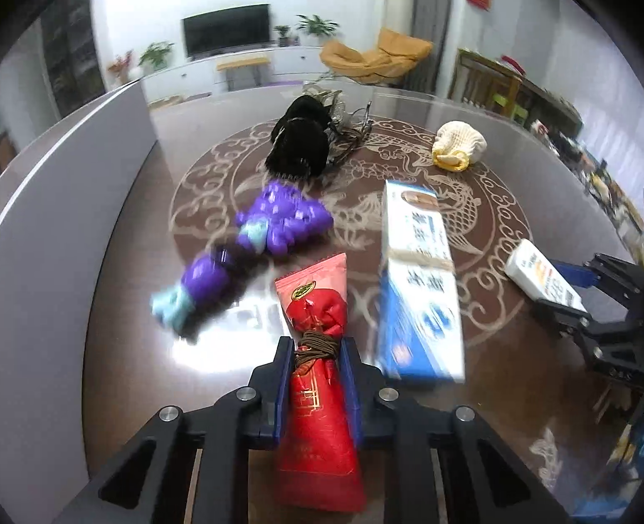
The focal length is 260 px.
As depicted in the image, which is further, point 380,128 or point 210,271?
point 380,128

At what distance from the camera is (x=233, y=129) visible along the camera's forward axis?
0.29 meters

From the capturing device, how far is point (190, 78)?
1760 millimetres

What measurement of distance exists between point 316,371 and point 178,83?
281.0 centimetres

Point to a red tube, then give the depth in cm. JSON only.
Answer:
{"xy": [320, 408], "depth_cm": 8.8}

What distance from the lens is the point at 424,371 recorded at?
104 mm

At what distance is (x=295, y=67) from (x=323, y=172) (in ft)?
8.44

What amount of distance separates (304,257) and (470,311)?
119 mm

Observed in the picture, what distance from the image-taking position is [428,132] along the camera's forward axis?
31.8 centimetres

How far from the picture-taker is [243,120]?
31.3cm

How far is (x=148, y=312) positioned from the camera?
0.460ft

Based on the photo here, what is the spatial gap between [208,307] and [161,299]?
0.101ft

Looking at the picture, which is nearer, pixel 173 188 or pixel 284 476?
pixel 284 476

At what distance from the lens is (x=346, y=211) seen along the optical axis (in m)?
0.20

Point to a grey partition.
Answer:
[50,241]

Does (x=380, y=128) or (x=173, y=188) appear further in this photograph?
(x=380, y=128)

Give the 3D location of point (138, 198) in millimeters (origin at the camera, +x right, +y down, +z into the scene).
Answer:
(-188, -70, 211)

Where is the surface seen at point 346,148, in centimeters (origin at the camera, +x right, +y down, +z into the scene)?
(2.7, -12.1, 25.6)

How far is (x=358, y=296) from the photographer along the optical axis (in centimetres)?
15.4
